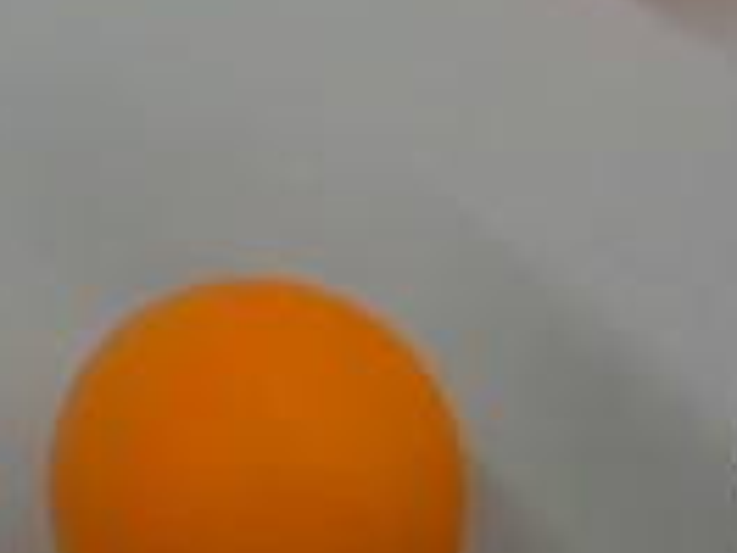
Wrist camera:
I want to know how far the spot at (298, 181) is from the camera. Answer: around 164mm
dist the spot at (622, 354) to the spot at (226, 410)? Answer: around 70mm
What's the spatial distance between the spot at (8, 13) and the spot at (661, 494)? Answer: around 106mm
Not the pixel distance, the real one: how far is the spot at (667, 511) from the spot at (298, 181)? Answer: around 59mm
